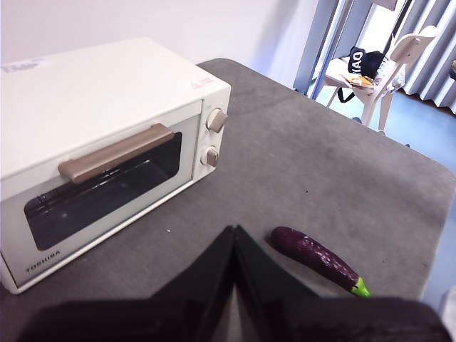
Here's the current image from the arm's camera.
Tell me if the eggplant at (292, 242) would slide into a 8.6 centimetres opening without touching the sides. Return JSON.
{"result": true}
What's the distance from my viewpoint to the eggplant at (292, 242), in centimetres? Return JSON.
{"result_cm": 51.0}
